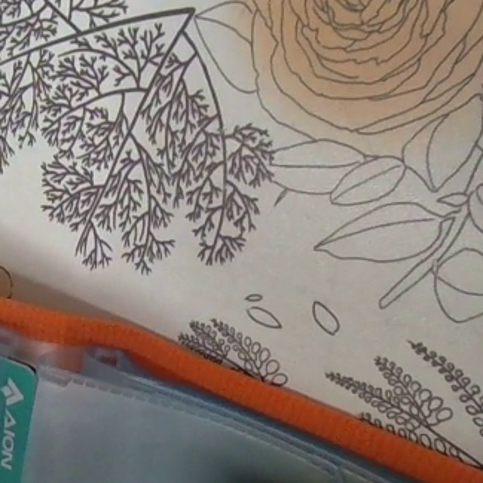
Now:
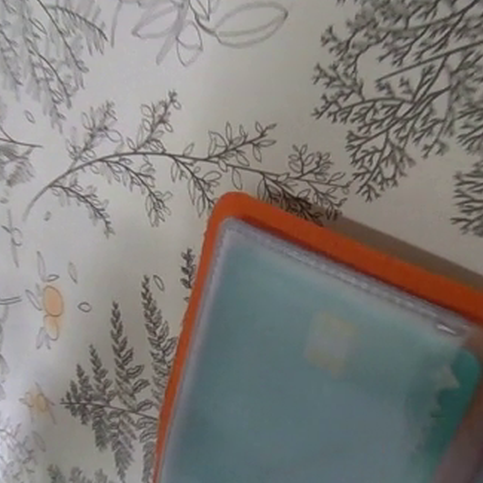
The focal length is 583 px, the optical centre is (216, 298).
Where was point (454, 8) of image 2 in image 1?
[31, 9]
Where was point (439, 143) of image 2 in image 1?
[29, 134]
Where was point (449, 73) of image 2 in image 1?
[32, 70]
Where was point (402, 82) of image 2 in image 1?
[0, 75]
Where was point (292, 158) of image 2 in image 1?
out of view
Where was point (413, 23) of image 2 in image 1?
[5, 19]
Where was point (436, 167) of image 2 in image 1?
[28, 157]
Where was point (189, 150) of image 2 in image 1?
out of view
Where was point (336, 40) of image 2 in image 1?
out of view
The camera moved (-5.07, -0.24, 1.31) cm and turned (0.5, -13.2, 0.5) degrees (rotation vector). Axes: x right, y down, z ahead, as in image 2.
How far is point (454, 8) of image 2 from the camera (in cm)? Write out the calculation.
Same point in image 1: (31, 9)
Lens distortion: small
With the camera's turn undone = (31, 9) rotated by (-0.5, 13.2, -0.5) degrees = (169, 29)
Parallax in x = 169 - 454 = -285 px
Pixels from centre = 169 - 216 = -47 px
Depth = (focal length * move right - pixels from centre * move ahead) / parallax = (583 * (-5.07) - (-47) * 1.31) / (-285) = (-2955.81 - (-61.57)) / (-285) = -2894.24 / (-285) = 10.2 cm
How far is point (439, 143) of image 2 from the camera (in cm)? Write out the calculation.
Same point in image 1: (29, 134)
Lens distortion: small
With the camera's turn undone = (29, 134) rotated by (-0.5, 13.2, -0.5) degrees = (168, 148)
Parallax in x = 168 - 439 = -271 px
Pixels from centre = 168 - 216 = -48 px
Depth = (focal length * move right - pixels from centre * move ahead) / parallax = (583 * (-5.07) - (-48) * 1.31) / (-271) = (-2955.81 - (-62.88)) / (-271) = -2892.93 / (-271) = 10.7 cm
